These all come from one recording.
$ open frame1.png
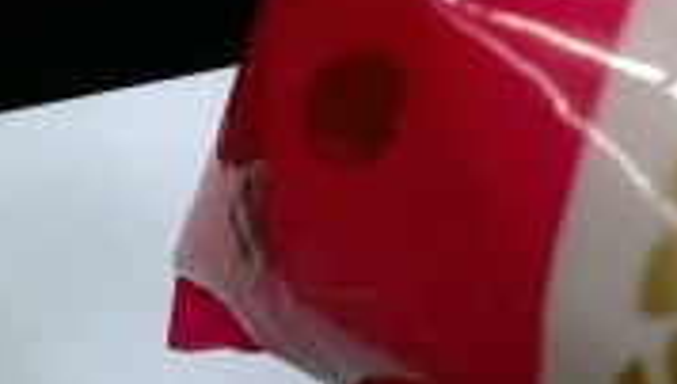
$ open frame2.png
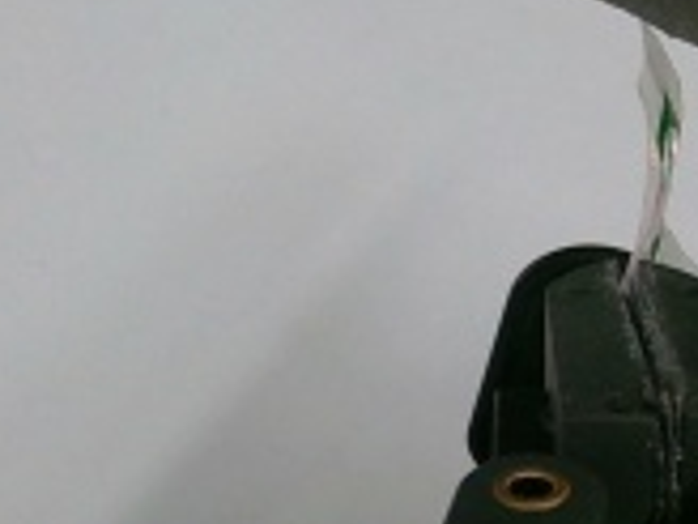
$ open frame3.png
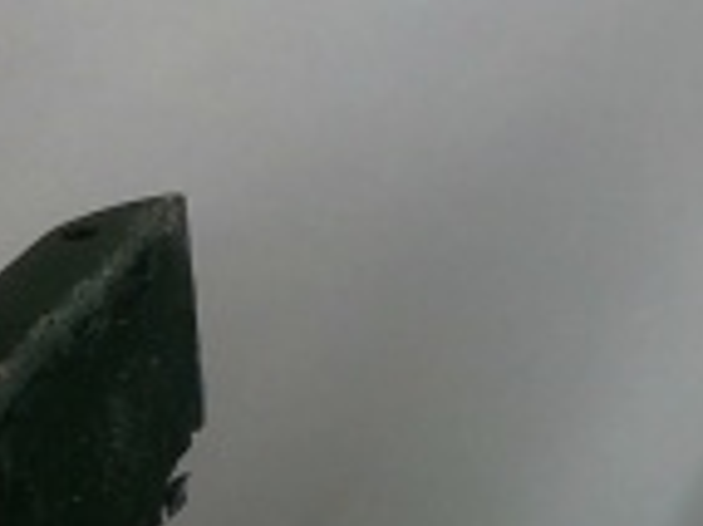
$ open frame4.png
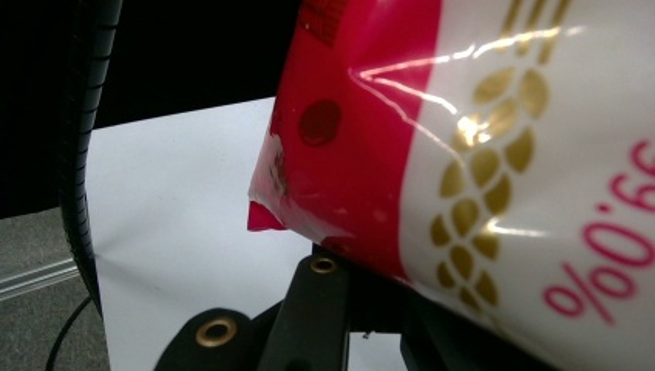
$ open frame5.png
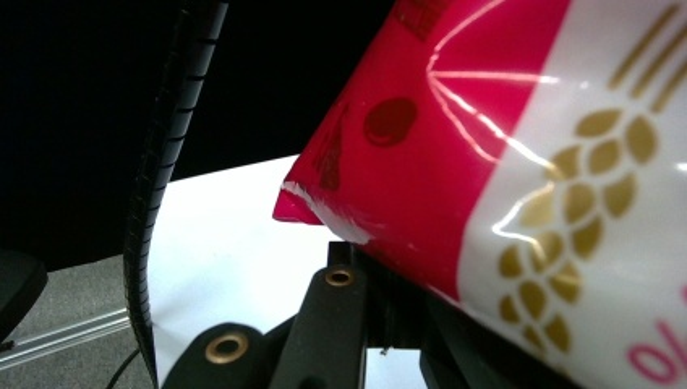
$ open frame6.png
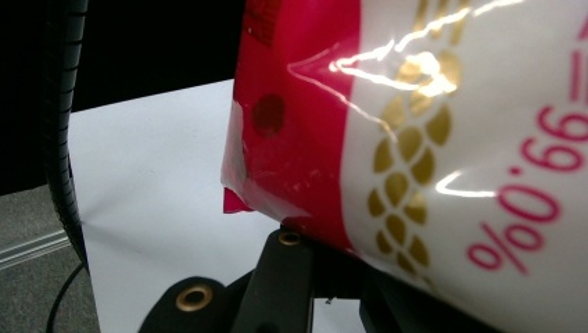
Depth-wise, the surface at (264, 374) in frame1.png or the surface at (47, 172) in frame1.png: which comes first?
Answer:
the surface at (264, 374) in frame1.png
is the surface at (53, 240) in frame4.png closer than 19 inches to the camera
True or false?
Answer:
false
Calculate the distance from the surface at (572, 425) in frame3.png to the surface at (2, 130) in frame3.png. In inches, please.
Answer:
3.6 inches
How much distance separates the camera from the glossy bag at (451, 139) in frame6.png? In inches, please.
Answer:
2.0 inches
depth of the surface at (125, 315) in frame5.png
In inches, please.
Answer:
41.0 inches
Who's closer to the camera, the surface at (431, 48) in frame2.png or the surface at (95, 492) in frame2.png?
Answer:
the surface at (95, 492) in frame2.png
